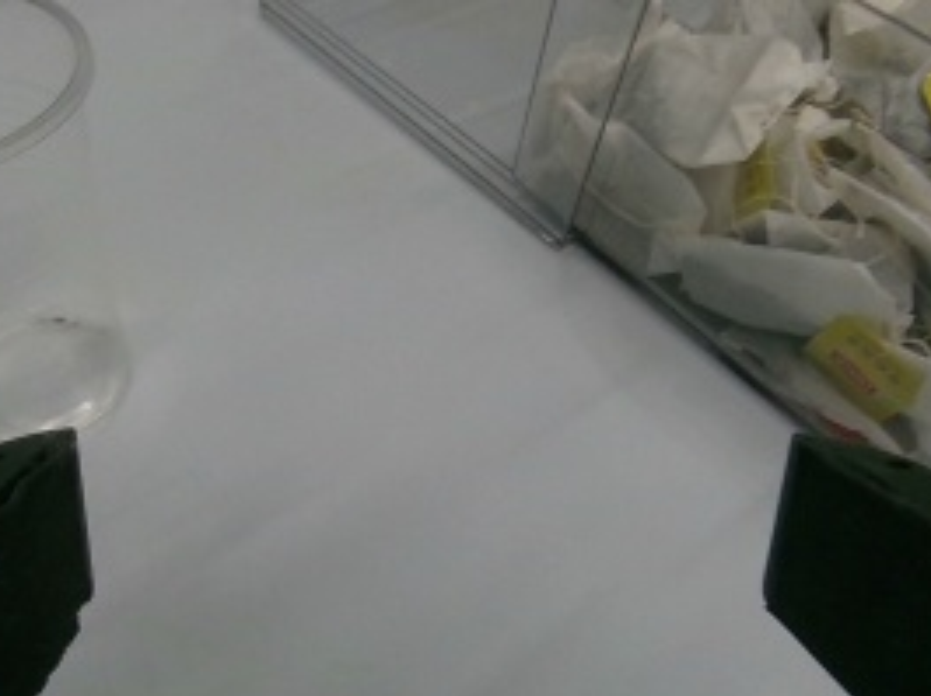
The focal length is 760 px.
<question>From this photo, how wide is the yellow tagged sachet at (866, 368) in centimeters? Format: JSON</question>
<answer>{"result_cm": 2}</answer>
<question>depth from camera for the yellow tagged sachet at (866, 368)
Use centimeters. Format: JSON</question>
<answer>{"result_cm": 20}</answer>
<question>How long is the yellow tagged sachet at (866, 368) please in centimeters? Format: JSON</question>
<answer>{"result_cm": 3}</answer>
